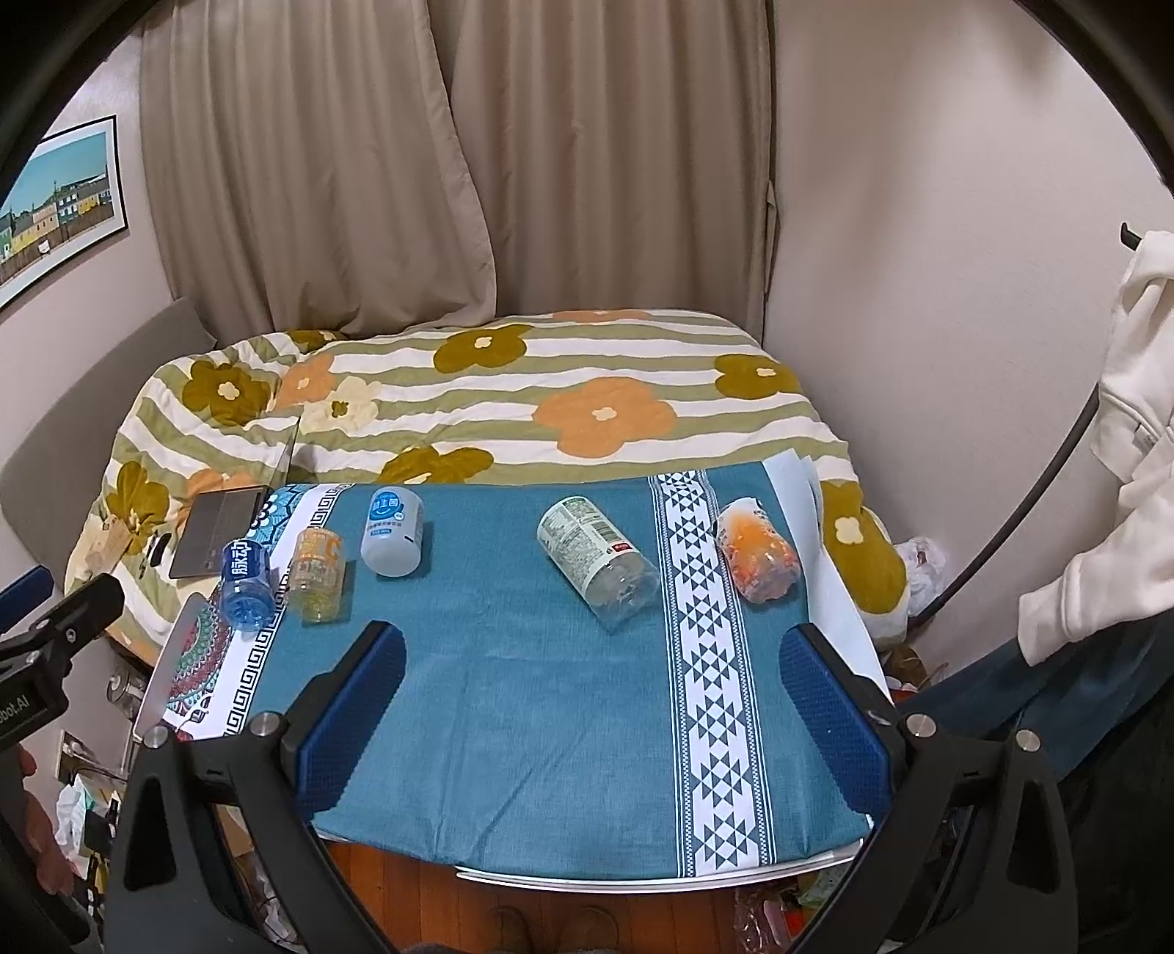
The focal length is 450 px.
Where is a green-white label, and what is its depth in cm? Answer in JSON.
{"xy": [596, 562], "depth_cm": 36.2}
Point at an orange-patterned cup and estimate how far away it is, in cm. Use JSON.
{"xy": [758, 551], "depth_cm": 36.5}
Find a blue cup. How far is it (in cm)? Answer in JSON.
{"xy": [248, 577], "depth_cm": 35.6}
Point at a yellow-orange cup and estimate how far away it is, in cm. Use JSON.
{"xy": [316, 573], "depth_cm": 36.6}
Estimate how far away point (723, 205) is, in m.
1.213
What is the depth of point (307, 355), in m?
1.287
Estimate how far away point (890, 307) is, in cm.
74.6
